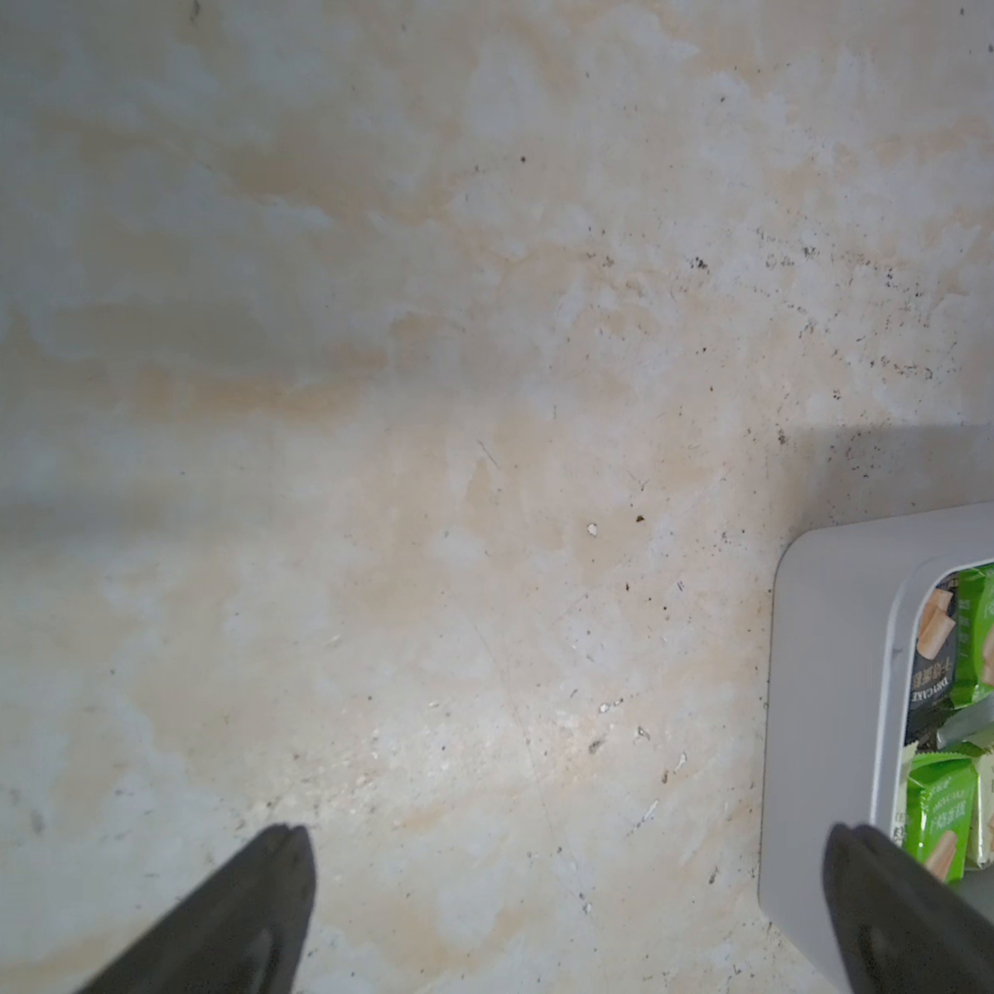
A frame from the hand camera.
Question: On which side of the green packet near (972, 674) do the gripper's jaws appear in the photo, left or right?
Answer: Left.

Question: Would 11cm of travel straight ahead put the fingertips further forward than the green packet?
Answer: No.

